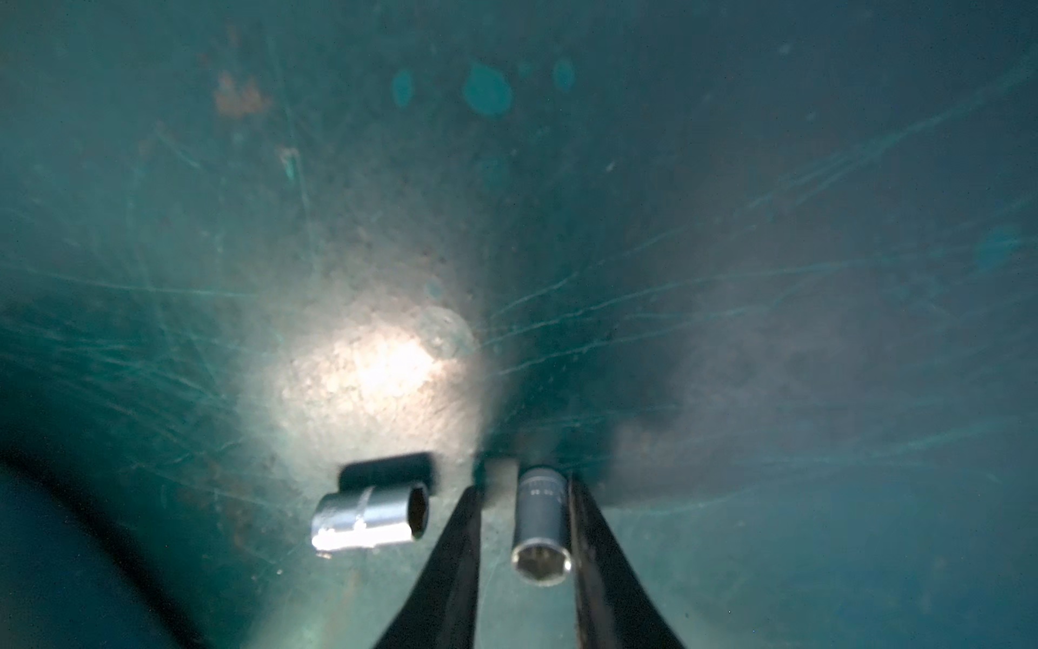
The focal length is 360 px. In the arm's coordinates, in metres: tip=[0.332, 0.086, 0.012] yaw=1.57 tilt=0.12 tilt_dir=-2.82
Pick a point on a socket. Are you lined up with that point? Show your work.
Socket: pixel (541, 523)
Spot straight below the gripper: (535, 525)
Gap right in the picture: about 0.001 m
Gap up in the picture: about 0.014 m
Picture right, in the arm's axes = (cos(yaw), sin(yaw)) = (cos(1.57), sin(1.57)) = (0.001, 1.000)
Picture up, in the arm's axes = (-sin(yaw), cos(yaw)) = (-1.000, 0.001)
Move = gap right * picture right + gap up * picture up = 0.001 * (0.001, 1.000) + 0.014 * (-1.000, 0.001) = (-0.014, 0.001) m
Goal = tip + move = (0.332, 0.086) + (-0.014, 0.001) = (0.318, 0.087) m
Length of the move = sqrt((-0.014)^2 + 0.001^2) = 0.014 m
Lined up (within 0.02 m)? 0.014 < 0.02, so yes
